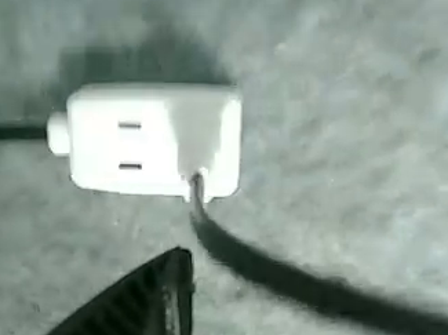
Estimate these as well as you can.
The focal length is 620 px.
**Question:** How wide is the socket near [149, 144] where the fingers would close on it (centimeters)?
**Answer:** Best guess: 3.1cm.

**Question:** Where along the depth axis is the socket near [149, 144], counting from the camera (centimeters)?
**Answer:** The camera is 17.1cm from the socket near [149, 144].

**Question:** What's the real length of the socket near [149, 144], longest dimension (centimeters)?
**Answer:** Approximately 5.6cm.

